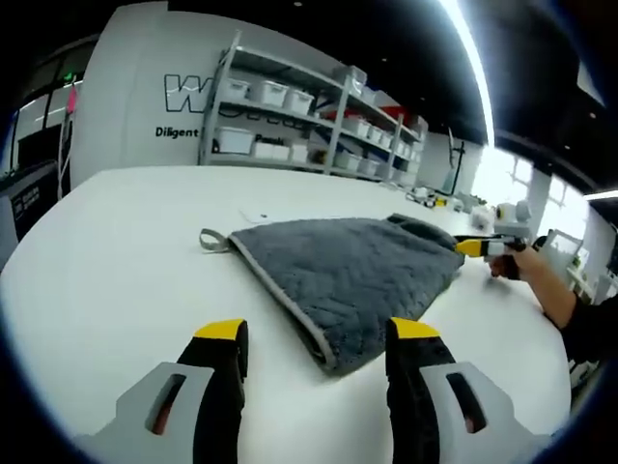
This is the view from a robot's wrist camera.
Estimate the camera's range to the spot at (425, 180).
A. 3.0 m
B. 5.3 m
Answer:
B. 5.3 m
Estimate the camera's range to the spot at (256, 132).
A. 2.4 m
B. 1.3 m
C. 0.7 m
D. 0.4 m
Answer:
A. 2.4 m
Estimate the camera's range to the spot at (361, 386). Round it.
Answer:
0.1 m
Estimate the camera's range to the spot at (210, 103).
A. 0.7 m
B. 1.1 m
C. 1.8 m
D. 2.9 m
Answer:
C. 1.8 m
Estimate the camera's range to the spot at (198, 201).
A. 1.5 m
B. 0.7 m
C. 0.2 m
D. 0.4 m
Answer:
D. 0.4 m
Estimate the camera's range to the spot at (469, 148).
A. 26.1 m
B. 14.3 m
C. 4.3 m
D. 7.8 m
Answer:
C. 4.3 m
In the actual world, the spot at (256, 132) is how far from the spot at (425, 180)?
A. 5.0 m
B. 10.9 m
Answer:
A. 5.0 m
